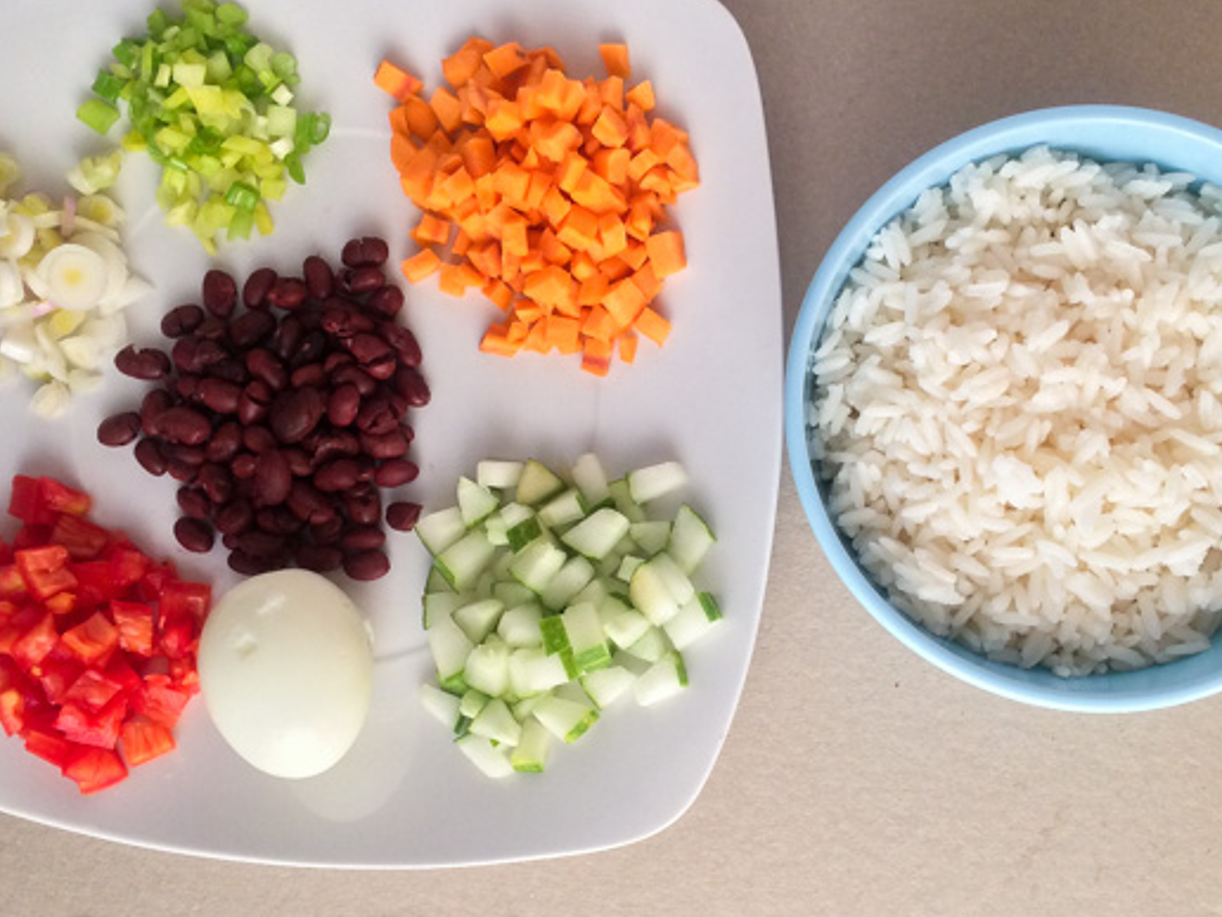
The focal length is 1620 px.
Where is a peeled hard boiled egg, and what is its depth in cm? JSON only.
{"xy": [287, 671], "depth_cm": 42.3}
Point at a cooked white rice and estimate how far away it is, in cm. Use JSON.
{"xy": [1073, 413], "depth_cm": 41.4}
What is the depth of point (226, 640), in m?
0.427
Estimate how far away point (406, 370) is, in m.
0.448
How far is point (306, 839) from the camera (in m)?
0.442
